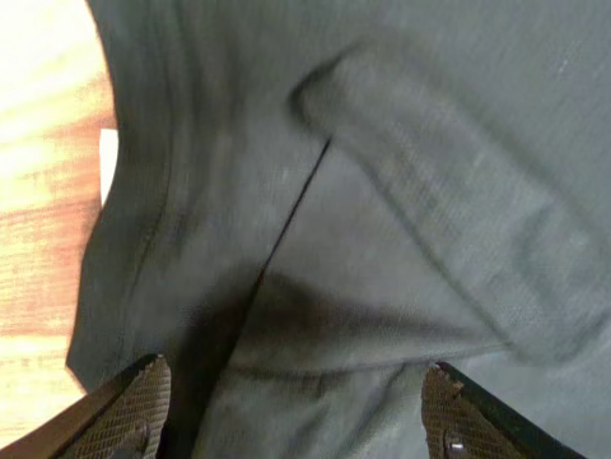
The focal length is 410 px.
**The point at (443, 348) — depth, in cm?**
I'd estimate 18.8 cm.

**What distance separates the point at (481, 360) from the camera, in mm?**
The depth is 193 mm.

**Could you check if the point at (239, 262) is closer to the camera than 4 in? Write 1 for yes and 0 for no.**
0

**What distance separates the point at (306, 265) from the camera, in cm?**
It's about 16.8 cm away.

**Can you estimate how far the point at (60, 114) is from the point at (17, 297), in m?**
Just about 0.071 m.

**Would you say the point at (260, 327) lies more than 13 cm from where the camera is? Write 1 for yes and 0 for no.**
1

